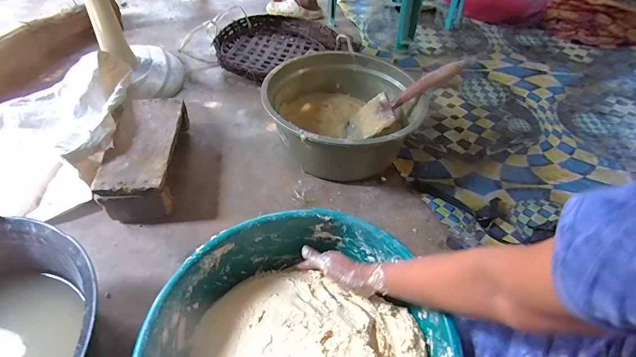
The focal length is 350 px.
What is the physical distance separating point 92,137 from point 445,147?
0.92 m

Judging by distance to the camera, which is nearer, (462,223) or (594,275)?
(594,275)

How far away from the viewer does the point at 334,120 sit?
1.07m

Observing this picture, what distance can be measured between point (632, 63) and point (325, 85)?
120.8 centimetres

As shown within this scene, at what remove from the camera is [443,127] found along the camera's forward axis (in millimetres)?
1126

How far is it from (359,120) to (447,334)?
653 millimetres

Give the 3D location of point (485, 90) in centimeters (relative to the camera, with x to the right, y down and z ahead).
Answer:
(59.8, -31.5, 125.6)

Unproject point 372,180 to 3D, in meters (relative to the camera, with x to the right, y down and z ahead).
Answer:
(0.149, 0.005, 0.957)

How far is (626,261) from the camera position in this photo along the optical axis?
0.22 meters

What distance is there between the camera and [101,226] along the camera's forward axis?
32.21 inches

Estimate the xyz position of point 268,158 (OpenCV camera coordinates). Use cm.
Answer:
(-13.9, -5.7, 98.7)

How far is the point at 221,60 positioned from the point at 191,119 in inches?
11.49

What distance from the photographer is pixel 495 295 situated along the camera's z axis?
0.38 meters

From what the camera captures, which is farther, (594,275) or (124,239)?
(124,239)

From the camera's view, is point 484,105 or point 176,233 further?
point 484,105

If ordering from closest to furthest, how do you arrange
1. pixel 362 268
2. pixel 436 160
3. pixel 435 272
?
pixel 435 272 → pixel 362 268 → pixel 436 160

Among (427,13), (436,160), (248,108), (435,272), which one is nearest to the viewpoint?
(435,272)

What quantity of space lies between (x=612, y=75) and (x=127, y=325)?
169.9cm

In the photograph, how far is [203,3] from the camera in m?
1.80

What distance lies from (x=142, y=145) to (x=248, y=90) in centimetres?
51.1

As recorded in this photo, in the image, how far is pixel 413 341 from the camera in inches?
21.22

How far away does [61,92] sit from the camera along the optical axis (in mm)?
1121

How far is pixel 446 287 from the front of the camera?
0.43m
